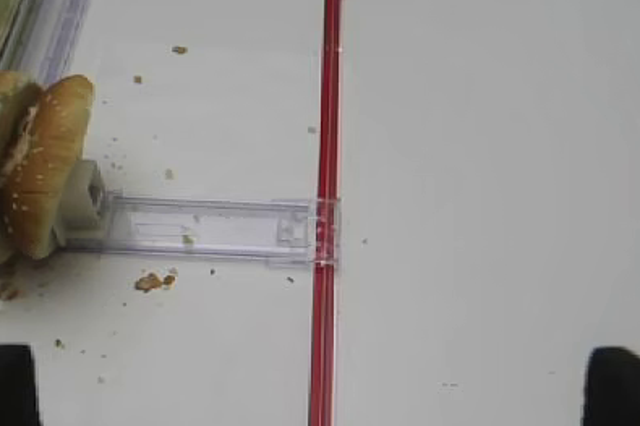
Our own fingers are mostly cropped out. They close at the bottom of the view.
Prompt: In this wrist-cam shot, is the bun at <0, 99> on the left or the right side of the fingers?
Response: The bun at <0, 99>? left.

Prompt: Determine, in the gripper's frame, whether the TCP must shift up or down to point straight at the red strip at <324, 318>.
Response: Move the gripper down.

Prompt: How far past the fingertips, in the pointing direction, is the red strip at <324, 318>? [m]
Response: 0.226 metres more.

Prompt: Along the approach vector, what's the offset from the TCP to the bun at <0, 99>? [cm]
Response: The bun at <0, 99>: 22.7 centimetres.

